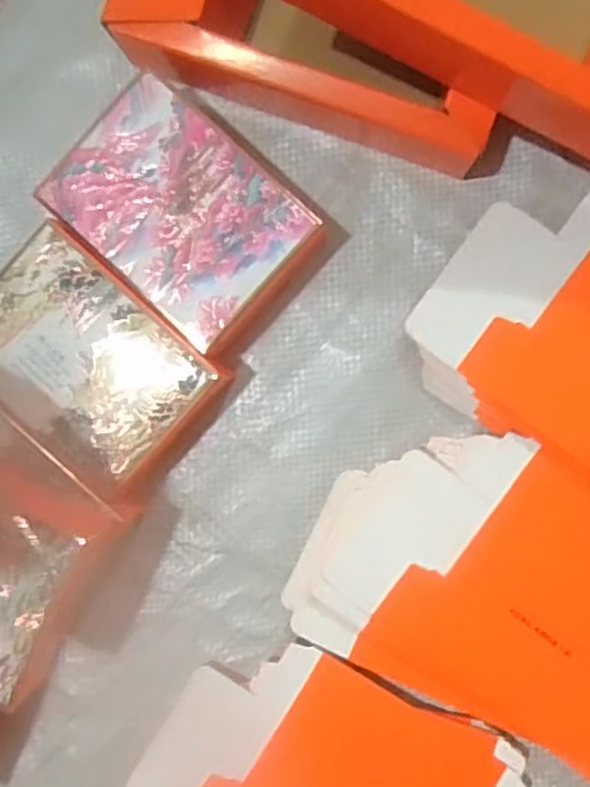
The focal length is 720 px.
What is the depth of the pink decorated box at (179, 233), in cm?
40.8
